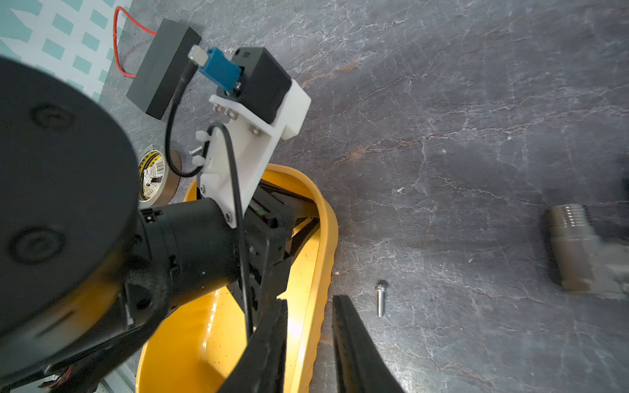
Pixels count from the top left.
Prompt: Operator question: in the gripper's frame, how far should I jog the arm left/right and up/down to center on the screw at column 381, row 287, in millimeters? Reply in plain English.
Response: The alignment correction needed for the screw at column 381, row 287 in the gripper's frame is 61mm right and 67mm down.

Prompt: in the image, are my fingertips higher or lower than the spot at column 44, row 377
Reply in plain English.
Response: In the image, the fingertips appear higher than the spot at column 44, row 377.

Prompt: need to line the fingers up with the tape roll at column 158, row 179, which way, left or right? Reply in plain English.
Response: Relative to the end effector, the tape roll at column 158, row 179 falls on the left.

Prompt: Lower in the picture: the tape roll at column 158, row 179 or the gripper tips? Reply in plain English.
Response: In the picture, the gripper tips appear lower than the tape roll at column 158, row 179.

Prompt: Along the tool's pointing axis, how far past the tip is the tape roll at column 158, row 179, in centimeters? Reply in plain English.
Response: The forward offset of the tape roll at column 158, row 179 from the gripper's fingertips along the tool axis is 26.7cm.

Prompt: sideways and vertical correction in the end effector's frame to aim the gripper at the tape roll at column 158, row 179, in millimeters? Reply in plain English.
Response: Aligning the claw with the tape roll at column 158, row 179 in the gripper's own frame takes 252mm left and 58mm down.

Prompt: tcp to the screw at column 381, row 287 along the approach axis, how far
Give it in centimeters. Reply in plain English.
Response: Measured along the approach axis, the fingertips are short of the screw at column 381, row 287 by 7.4cm.

